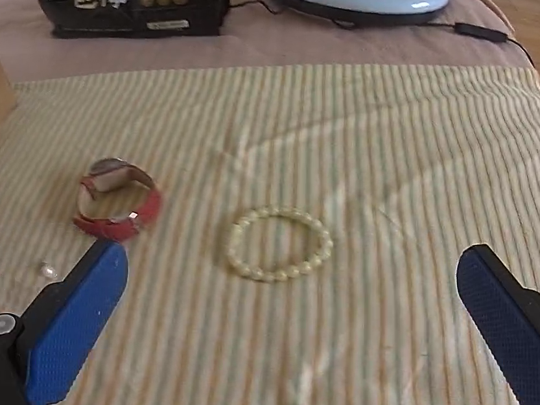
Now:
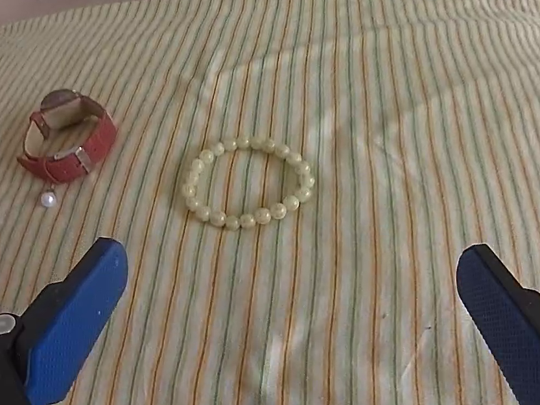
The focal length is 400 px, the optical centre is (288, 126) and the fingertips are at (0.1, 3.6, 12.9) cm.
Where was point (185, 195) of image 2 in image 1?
[227, 254]
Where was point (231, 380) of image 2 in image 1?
[273, 399]
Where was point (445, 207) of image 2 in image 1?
[435, 262]
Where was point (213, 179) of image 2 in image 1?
[250, 241]
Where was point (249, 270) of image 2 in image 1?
[283, 314]
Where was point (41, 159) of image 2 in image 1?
[98, 221]
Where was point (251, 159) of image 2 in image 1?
[280, 225]
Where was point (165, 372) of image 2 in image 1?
[219, 394]
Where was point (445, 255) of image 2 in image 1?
[435, 300]
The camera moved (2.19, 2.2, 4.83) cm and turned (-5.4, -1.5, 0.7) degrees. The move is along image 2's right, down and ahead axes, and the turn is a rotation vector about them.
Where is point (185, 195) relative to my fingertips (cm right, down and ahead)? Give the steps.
Match in image 1: (227, 254)
Lens distortion: small
Without the rotation = (227, 254) rotated by (5.4, 1.5, -0.7) degrees = (240, 214)
Shift in x = 240 − 185 = 55 px
Pixels from centre = 240 − 288 = -48 px
Depth = (focal length × move right − pixels from centre × move ahead) / shift = (400 × 2.19 − (-48) × 4.83) / 55 = (876 − (-231.84)) / 55 = 1107.84 / 55 = 20.1 cm
Right of the camera ≈ -5.4 cm
Down from the camera ≈ 3.6 cm
Offset = (right, down, depth) − fingertips = (-5.4, 3.6, 20.1) − (0.1, 3.6, 12.9) = (-5.5, 0.0, 7.2) cm
Is that point where the fingertips would close? no
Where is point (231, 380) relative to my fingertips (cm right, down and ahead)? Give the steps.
Match in image 1: (273, 399)
Lens distortion: too large to triangulate
Depth by eye ≈ 13.9 cm
Right of the camera ≈ -2.3 cm
Down from the camera ≈ 10.5 cm
Offset = (right, down, depth) − fingertips = (-2.3, 10.5, 13.9) − (0.1, 3.6, 12.9) = (-2.4, 6.9, 1.0) cm
Is that point where the fingertips would close? no
